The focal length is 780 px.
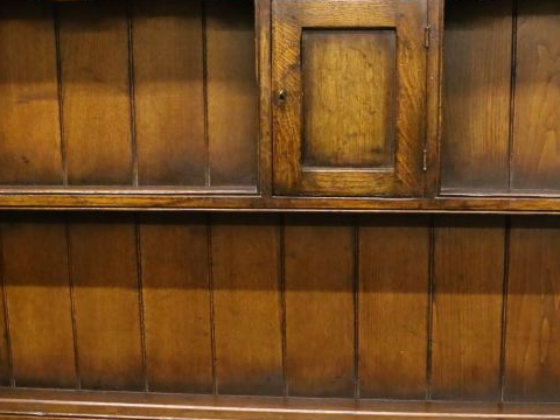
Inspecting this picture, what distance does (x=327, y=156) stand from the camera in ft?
4.27

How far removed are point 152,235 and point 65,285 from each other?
0.20 m

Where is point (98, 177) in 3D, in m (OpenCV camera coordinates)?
(-0.34, -0.06, 1.52)

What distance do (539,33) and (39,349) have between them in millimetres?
1126

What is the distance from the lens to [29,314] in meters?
1.59

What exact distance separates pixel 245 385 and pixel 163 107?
55 cm

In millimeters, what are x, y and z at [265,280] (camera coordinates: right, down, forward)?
(-26, 136, 1502)

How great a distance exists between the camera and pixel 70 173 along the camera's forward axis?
1534 mm

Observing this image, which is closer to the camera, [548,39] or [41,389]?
[548,39]

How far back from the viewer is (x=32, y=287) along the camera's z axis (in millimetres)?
1585

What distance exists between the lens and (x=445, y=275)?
1.44 metres

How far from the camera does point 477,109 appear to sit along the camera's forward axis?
1378mm

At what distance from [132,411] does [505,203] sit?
2.56 feet

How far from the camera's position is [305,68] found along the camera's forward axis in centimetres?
129

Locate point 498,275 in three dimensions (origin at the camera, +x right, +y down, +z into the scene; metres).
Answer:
(0.41, 0.12, 1.42)

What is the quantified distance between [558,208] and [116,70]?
83cm

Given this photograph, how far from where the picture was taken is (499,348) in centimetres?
144

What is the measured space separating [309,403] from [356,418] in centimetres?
11

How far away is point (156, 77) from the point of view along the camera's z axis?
149cm
